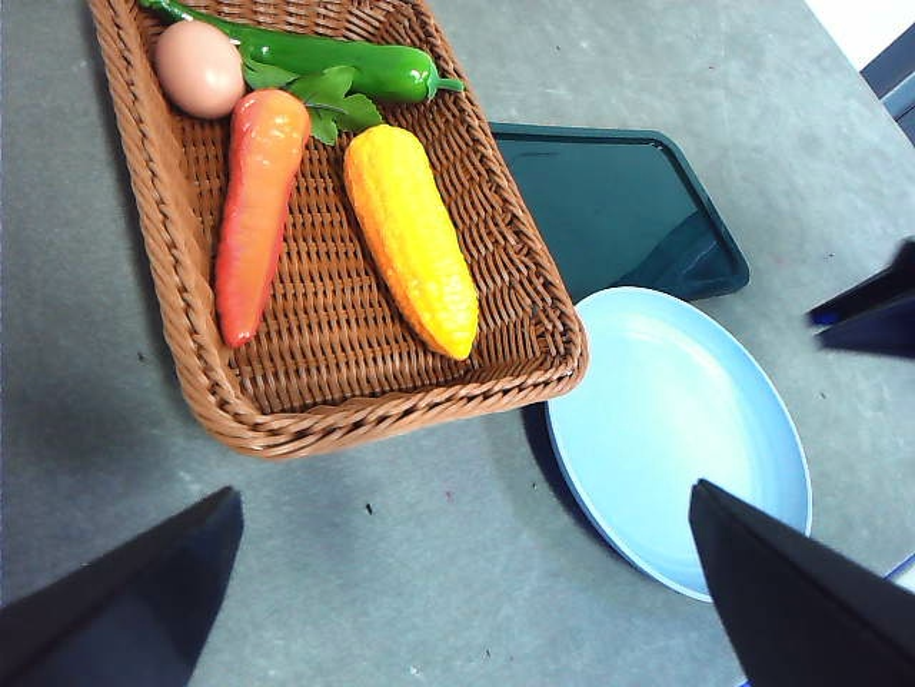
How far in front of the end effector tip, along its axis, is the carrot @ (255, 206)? 8.2 inches
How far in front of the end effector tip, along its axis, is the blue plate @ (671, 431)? 10.7 inches
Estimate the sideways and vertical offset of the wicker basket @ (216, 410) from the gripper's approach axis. left by 3.6 inches and down by 1.3 inches
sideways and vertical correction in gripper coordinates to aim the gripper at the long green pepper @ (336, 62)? left by 3.0 inches and up by 3.6 inches
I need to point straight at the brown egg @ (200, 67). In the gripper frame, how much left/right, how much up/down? left by 5.3 inches and up by 3.4 inches
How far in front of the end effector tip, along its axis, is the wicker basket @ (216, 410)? 4.2 inches
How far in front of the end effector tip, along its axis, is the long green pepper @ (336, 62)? 12.0 inches
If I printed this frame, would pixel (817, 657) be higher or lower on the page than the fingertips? lower
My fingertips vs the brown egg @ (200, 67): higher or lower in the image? lower
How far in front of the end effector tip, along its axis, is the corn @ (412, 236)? 8.9 inches
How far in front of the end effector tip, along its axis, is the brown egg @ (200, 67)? 9.8 inches
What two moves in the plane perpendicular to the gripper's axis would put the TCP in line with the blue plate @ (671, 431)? right by 5.2 inches and down by 5.1 inches
